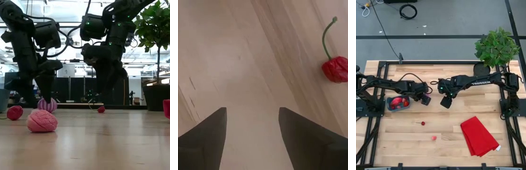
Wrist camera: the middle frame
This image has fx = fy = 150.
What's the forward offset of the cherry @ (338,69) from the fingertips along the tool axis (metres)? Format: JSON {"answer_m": 0.033}
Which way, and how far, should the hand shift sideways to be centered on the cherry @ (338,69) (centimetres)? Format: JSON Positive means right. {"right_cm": 7.5}
